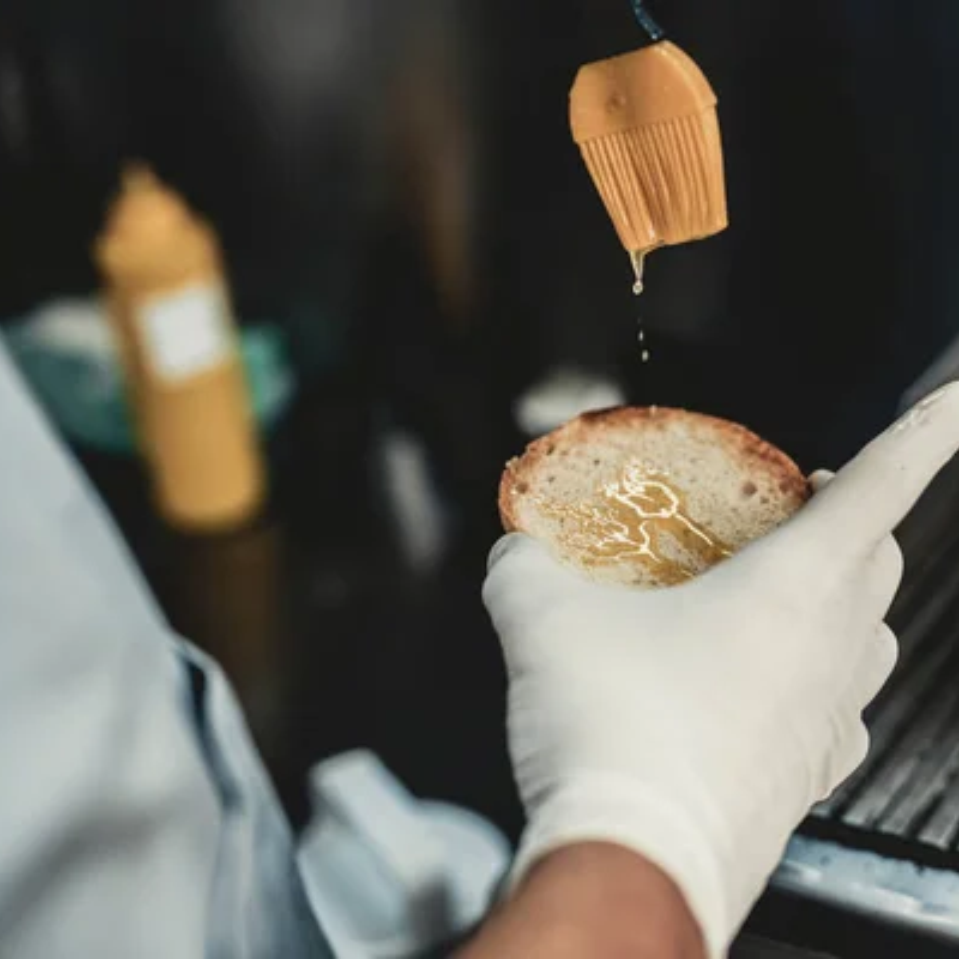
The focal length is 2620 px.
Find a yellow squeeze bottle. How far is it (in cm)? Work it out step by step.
Position in the image: (178, 358)
Endpoints: (135, 166), (216, 531)
Size in the image = sqrt((216 - 135)**2 + (531 - 166)**2) = 374 px
Real size ~ 20.6 cm
Distance from the camera = focal length * real size / size in the image = 2620 * 20.6 / 374 = 144.3 cm
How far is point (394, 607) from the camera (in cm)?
148.6
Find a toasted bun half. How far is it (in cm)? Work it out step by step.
Position in the image: (648, 492)
Endpoints: (499, 497), (809, 487)
Size in the image = sqrt((809 - 499)**2 + (497 - 487)**2) = 310 px
Real size ~ 11.4 cm
Distance from the camera = focal length * real size / size in the image = 2620 * 11.4 / 310 = 96.3 cm
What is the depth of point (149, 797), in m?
0.93
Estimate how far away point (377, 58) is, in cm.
147.0
